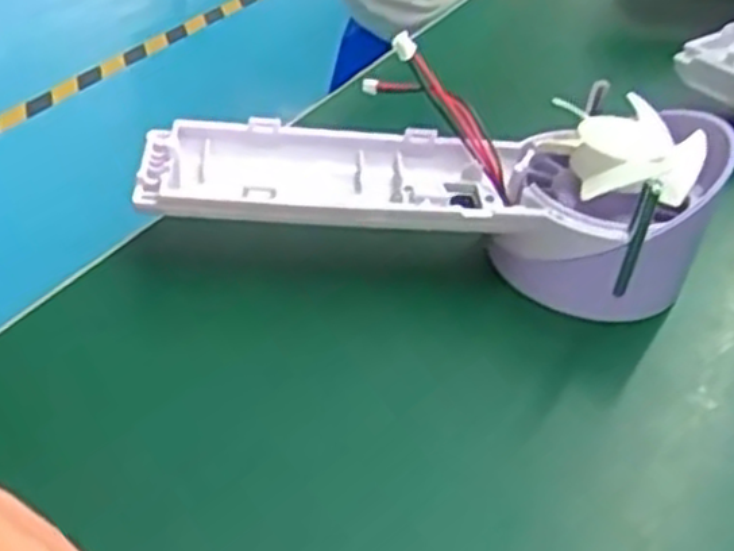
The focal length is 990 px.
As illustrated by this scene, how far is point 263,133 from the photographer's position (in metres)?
0.309

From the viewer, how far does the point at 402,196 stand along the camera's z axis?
11.81 inches

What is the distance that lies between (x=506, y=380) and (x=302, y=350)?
67 mm

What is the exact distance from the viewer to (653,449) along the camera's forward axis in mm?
274

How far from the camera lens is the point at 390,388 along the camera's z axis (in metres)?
0.318

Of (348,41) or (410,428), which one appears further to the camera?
(348,41)

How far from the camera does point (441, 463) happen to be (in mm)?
315

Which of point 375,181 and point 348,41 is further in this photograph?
point 348,41

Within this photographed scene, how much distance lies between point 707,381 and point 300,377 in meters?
0.126

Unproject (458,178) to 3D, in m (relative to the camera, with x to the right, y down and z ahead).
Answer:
(0.029, -0.030, 0.313)

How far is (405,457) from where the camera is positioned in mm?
319

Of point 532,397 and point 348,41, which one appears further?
point 348,41

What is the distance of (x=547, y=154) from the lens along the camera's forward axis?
320 millimetres

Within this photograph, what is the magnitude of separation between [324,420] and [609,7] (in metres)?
0.291

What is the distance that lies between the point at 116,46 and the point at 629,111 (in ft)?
7.357

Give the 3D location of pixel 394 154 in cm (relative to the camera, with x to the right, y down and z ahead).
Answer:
(0.9, -3.8, 31.5)

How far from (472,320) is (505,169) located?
49 mm

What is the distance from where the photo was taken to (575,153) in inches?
11.92

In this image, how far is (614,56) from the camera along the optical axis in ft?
1.617

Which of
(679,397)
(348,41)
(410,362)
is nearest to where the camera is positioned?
(679,397)

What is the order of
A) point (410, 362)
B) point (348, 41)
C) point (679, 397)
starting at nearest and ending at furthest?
point (679, 397) < point (410, 362) < point (348, 41)

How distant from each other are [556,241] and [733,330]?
6.7 centimetres

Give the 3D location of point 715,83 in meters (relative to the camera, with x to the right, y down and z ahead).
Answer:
(0.141, -0.078, 0.406)
